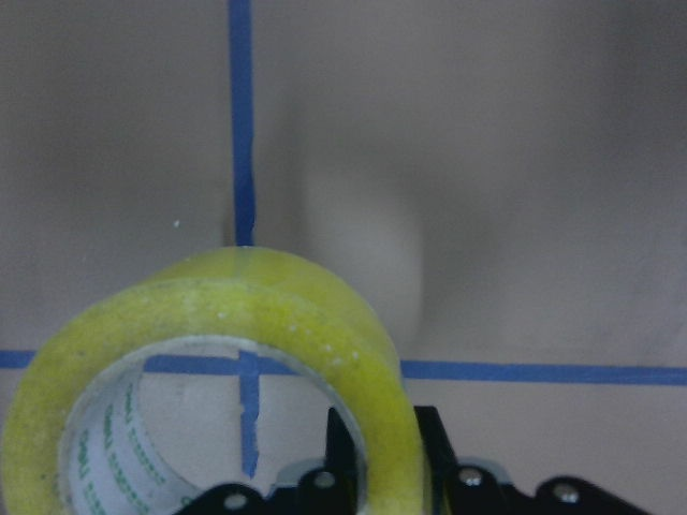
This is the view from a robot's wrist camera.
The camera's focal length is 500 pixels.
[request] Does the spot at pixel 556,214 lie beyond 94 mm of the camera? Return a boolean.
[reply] true
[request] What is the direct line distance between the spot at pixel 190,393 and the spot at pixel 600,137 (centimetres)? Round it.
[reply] 23 cm
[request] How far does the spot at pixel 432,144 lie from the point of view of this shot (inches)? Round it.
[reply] 9 in
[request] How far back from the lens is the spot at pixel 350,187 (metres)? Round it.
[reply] 0.23 m
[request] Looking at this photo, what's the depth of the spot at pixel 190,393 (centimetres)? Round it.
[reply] 25 cm
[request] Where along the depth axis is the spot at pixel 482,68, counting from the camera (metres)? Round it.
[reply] 0.22 m
